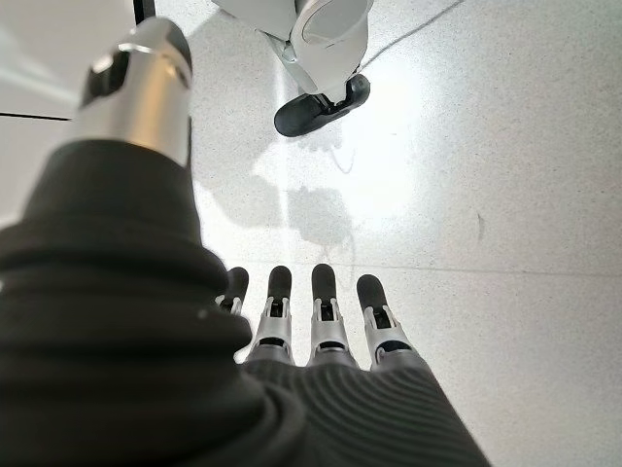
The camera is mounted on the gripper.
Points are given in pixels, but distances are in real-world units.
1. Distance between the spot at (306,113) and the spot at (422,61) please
I'd say 21 centimetres.
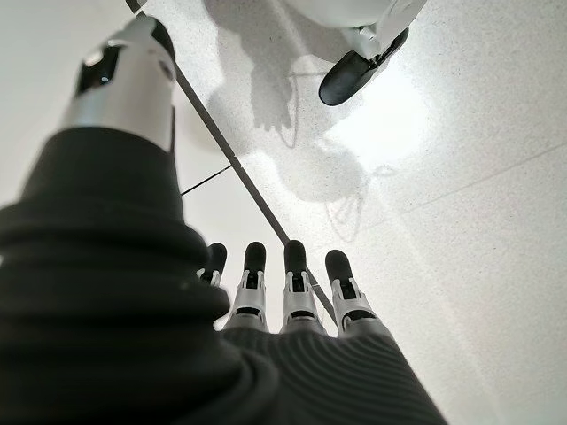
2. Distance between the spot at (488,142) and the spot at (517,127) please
I'd say 5 centimetres.
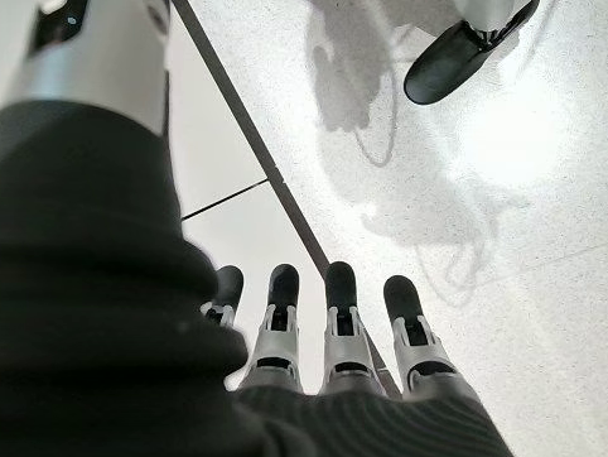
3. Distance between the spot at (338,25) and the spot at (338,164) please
I'd say 20 centimetres.
